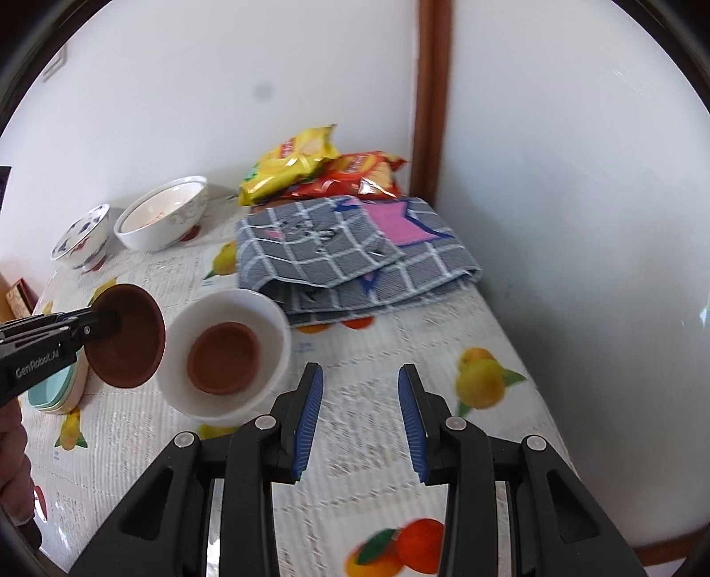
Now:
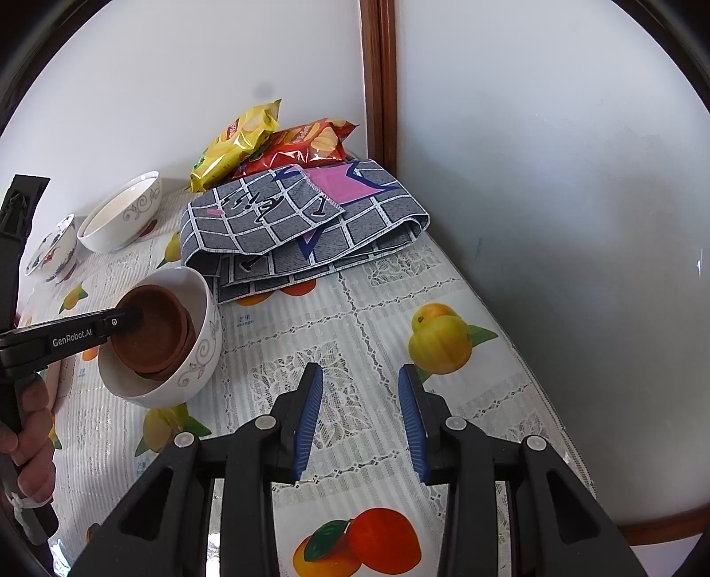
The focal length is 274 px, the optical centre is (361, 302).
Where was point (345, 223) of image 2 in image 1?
[404, 266]
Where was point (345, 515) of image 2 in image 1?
[395, 525]
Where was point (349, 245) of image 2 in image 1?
[408, 288]
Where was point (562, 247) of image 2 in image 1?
[584, 303]
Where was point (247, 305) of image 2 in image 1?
[308, 333]
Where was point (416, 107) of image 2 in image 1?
[463, 149]
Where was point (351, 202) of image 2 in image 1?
[408, 245]
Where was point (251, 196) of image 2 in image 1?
[312, 224]
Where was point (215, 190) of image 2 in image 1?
[272, 210]
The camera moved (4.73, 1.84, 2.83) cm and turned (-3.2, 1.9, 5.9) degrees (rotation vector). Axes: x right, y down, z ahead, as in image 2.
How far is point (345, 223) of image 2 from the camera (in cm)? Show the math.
Match in image 1: (404, 266)
Lens distortion: small
Without the rotation = (404, 266) rotated by (3.2, -1.9, -5.9) degrees = (390, 247)
Parallax in x = 390 - 345 = 45 px
Pixels from centre = 390 - 361 = 29 px
Depth = (focal length * move right - pixels from centre * move ahead) / parallax = (274 * 4.73 - 29 * 2.83) / 45 = (1296.02 - 82.07) / 45 = 1213.95 / 45 = 27.0 cm
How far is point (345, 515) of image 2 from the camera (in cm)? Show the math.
Match in image 1: (395, 525)
Lens distortion: too large to triangulate
Estimated depth ~ 13.5 cm
